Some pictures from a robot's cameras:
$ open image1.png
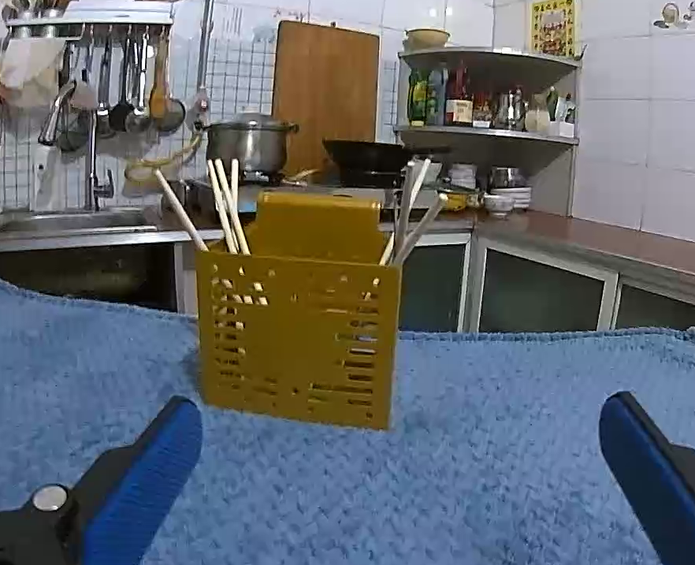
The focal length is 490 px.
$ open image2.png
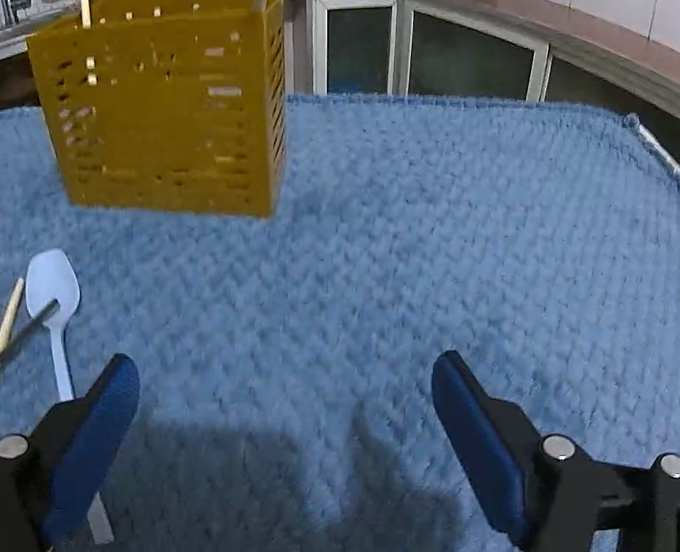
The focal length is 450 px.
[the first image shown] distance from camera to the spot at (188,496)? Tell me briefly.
27.1 cm, roughly.
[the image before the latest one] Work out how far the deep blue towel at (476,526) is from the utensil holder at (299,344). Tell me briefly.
It's about 17.8 cm.
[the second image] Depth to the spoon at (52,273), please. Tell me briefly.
It's 21.8 cm away.
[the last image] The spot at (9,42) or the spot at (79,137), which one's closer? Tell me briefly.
the spot at (79,137)
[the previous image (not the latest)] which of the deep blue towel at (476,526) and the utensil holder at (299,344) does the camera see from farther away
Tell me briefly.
That's the utensil holder.
